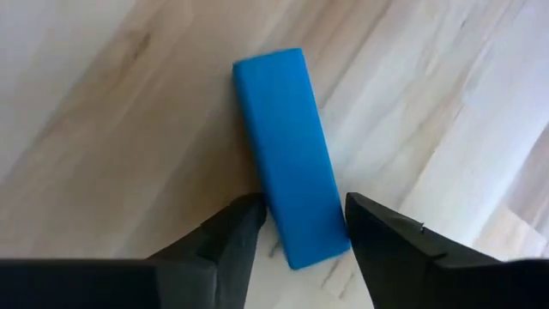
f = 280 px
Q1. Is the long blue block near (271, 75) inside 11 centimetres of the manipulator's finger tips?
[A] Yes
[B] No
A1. A

